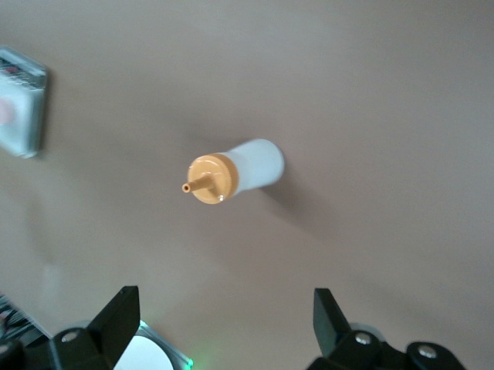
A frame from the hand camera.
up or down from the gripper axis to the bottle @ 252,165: Up
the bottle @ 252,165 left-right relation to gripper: Right
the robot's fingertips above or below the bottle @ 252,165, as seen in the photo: Below
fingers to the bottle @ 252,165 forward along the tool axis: 7.9 in
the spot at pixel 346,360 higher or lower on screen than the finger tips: Lower
